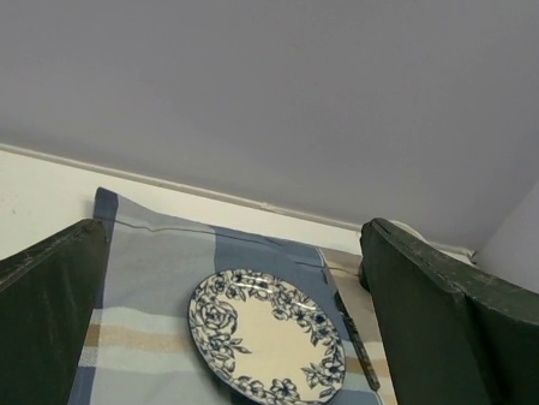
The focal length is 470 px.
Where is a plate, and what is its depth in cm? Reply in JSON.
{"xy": [263, 335], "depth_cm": 60.2}
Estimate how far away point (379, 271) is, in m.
0.14
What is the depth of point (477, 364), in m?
0.08
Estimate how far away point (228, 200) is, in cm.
86.1
